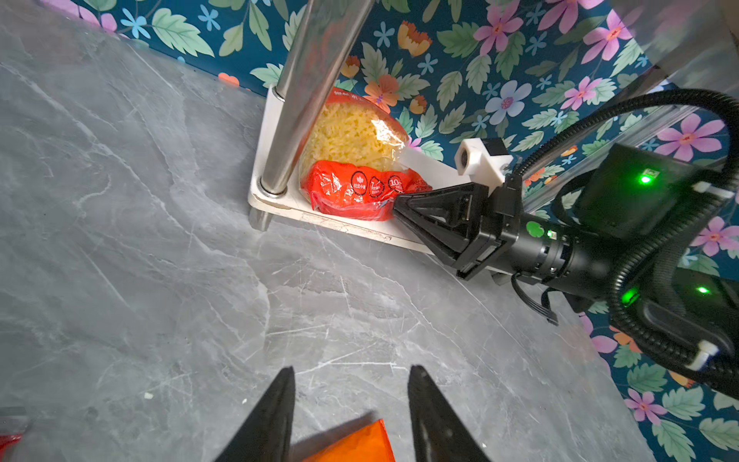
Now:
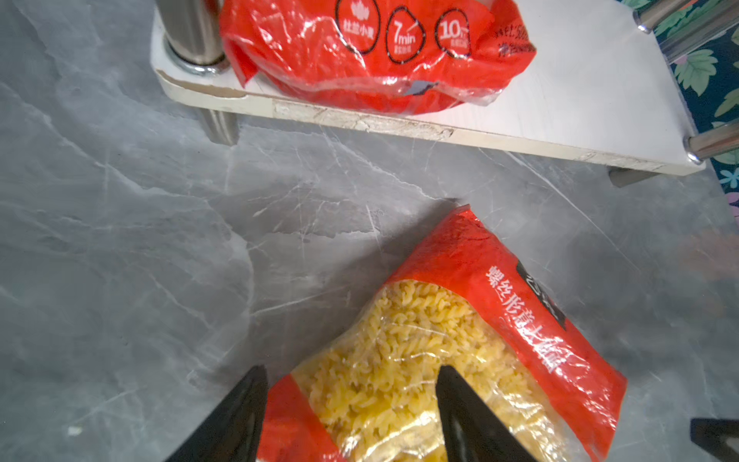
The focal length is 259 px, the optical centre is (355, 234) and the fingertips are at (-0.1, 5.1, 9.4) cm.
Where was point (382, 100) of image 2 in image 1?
[369, 212]
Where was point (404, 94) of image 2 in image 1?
[378, 208]
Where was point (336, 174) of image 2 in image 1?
[323, 255]
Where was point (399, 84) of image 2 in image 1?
[376, 204]
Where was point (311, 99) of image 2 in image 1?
[339, 214]
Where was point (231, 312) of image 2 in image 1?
[254, 331]
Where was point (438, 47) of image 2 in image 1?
[390, 188]
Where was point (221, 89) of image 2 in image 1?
[280, 204]
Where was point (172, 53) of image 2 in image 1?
[260, 186]
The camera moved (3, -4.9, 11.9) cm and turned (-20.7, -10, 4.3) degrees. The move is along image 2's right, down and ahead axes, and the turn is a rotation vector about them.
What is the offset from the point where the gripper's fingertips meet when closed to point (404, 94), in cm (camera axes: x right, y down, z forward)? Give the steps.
In image 1: (378, 208)
Lens distortion: small, but non-square pixels can throw off triangulation
Estimated depth: about 12.4 cm
Right of the camera: about 2.4 cm
Down from the camera: about -6.3 cm
Offset = (right, down, depth) - fingertips = (2.4, -6.3, 12.4) - (-0.1, 5.1, 9.4) = (2.5, -11.4, 3.0) cm
If I closed now, would that point be between the fingertips? no
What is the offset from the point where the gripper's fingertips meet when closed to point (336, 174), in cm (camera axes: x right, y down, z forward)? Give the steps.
In image 1: (323, 255)
Lens distortion: small
Corrected for the turn = (323, 255) rotated by (20.7, 10, -4.3) degrees = (367, 160)
Shift in x = 367 - 336 = 31 px
Pixels from centre = 367 - 355 = 12 px
Depth = (focal length * move right - pixels from centre * move ahead) / shift = (259 * 3 - 12 * 11.9) / 31 = (777 - 142.8) / 31 = 634.2 / 31 = 20.5 cm
Right of the camera: about -1.5 cm
Down from the camera: about -4.4 cm
Offset = (right, down, depth) - fingertips = (-1.5, -4.4, 20.5) - (-0.1, 5.1, 9.4) = (-1.4, -9.5, 11.1) cm
If I closed now, would that point be between the fingertips? no
